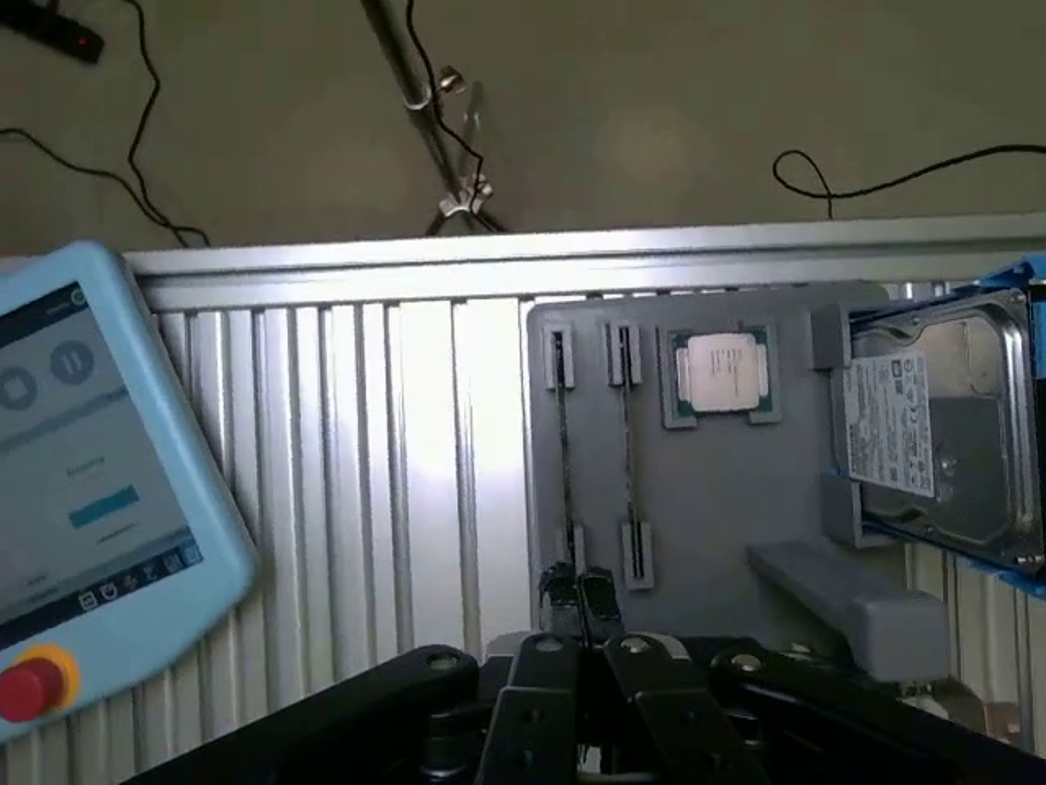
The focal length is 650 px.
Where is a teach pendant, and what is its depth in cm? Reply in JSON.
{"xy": [98, 493], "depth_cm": 34.0}
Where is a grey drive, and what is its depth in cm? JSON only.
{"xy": [932, 432], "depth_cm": 26.3}
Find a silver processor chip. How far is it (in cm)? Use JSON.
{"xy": [719, 373], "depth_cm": 34.9}
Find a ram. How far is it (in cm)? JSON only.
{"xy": [564, 466], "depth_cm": 35.9}
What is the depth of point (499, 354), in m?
0.374
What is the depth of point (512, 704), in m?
0.086
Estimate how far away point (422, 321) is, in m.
0.375
